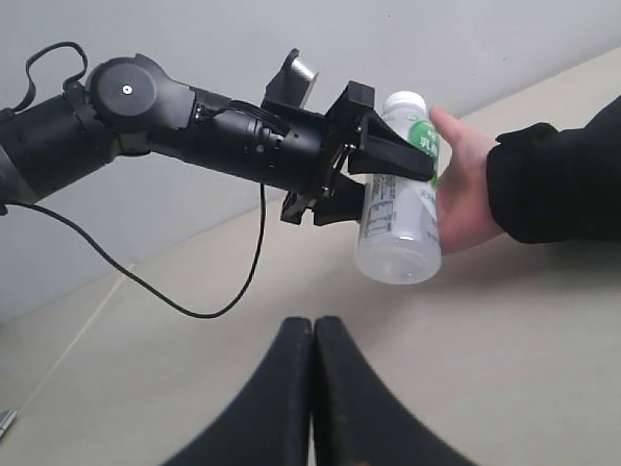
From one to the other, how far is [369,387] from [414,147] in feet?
1.046

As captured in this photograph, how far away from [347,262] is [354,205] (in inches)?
7.42

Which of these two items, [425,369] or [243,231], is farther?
[243,231]

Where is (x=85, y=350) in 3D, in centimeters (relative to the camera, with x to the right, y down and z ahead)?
(-38.4, 20.1, 89.5)

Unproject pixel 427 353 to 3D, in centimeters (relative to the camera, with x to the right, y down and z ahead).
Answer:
(9.4, 9.7, 41.9)

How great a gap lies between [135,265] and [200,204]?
251 millimetres

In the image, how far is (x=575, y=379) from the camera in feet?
1.084

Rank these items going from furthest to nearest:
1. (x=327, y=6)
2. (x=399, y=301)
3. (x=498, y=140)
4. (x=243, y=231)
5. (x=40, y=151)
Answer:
(x=243, y=231)
(x=327, y=6)
(x=399, y=301)
(x=498, y=140)
(x=40, y=151)

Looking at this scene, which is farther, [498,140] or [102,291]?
[102,291]

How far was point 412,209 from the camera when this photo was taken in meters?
0.361

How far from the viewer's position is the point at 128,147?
1.235ft

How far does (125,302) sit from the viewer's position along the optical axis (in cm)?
95.7

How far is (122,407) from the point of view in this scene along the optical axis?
2.199 ft

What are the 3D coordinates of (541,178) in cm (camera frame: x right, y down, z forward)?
(15.8, -3.7, 35.3)

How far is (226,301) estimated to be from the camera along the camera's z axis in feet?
2.335

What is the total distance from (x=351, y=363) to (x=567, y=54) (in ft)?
2.083

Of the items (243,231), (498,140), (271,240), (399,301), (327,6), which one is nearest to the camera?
(498,140)

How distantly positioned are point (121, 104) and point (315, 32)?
1.261 feet

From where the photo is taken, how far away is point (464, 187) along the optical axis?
405 millimetres

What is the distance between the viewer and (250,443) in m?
0.070

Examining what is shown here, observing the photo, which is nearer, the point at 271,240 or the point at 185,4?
the point at 185,4

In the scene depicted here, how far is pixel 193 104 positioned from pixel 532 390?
300mm

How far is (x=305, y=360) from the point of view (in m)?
0.097
